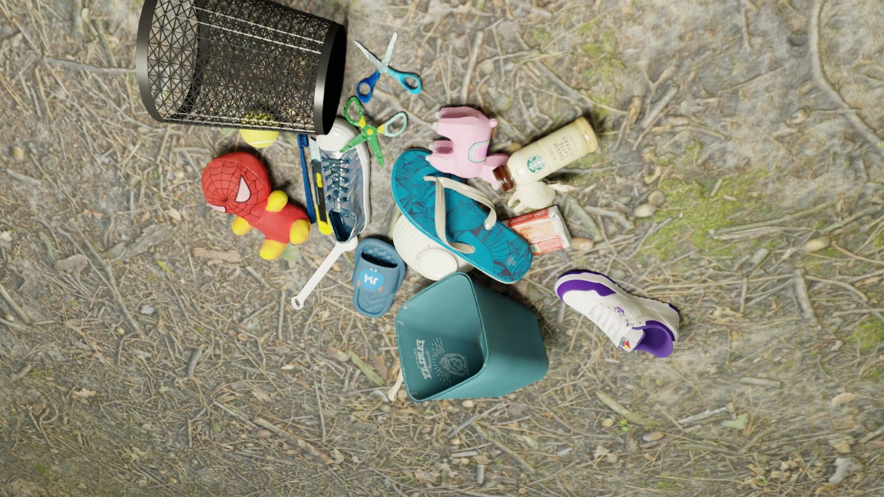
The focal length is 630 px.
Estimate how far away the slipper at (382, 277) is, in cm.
125.1
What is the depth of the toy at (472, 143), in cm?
101.8
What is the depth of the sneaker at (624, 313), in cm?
114.8
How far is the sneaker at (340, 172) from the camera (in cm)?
110.6
